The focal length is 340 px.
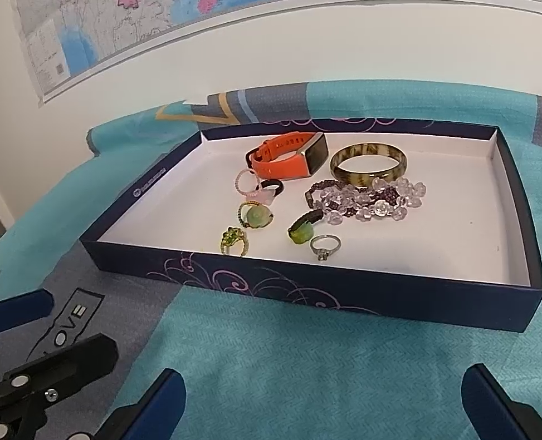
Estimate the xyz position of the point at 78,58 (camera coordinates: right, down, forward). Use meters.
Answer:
(-0.361, -0.309, 0.510)

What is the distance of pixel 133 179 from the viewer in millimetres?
389

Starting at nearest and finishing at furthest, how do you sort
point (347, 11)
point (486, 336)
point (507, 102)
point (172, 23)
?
point (486, 336) → point (507, 102) → point (347, 11) → point (172, 23)

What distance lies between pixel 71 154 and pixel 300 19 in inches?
23.48

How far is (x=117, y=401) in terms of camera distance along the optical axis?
0.491ft

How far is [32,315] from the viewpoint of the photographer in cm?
17.8

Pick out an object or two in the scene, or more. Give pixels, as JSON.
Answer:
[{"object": "silver ring", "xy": [325, 245]}, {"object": "watch", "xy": [289, 156]}]

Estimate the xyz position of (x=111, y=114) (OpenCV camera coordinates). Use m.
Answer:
(-0.294, -0.200, 0.558)

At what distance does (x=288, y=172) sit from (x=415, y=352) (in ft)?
0.575

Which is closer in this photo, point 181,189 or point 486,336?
point 486,336

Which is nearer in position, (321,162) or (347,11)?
(321,162)

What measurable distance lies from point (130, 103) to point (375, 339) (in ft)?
1.773

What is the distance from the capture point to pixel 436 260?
0.173 metres

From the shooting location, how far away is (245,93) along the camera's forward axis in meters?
0.411

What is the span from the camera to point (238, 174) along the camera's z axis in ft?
1.019

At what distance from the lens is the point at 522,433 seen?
0.052 metres

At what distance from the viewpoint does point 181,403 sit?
3.97 inches
